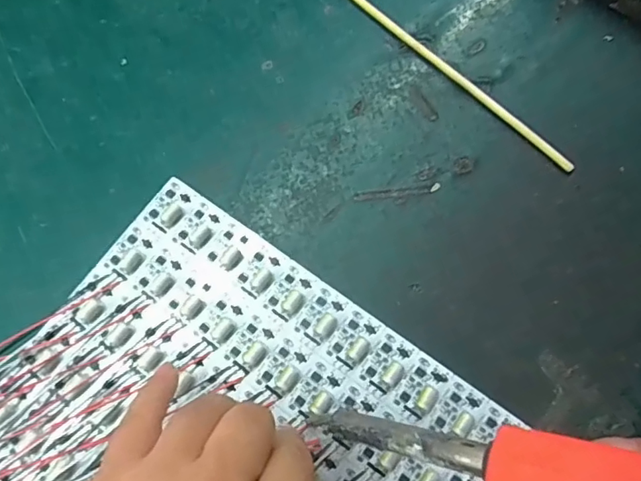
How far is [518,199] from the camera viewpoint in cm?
31.1

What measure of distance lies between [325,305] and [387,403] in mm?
63

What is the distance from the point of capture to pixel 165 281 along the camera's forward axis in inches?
12.08

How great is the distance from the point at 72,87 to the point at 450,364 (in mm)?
292

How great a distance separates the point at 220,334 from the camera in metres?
0.296

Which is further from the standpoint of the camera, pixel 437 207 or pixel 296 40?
pixel 296 40

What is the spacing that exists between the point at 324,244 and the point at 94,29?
0.709 feet

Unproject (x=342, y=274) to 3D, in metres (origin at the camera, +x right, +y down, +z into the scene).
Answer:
(0.013, 0.020, 0.305)

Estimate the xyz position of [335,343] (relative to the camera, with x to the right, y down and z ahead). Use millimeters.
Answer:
(9, 58, 293)

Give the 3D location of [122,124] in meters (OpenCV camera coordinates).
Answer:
(-0.125, -0.073, 0.338)

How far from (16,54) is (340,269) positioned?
25.9 centimetres

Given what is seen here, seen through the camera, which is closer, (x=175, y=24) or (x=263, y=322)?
(x=263, y=322)

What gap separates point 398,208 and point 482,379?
0.108 metres

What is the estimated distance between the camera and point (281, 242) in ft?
1.023

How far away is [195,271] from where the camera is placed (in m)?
0.308

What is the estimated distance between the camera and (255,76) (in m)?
0.343

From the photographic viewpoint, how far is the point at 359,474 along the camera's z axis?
0.273 meters

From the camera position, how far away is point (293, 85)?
1.117ft

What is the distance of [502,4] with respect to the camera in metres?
0.350

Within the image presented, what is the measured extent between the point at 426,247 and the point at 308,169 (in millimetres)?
86
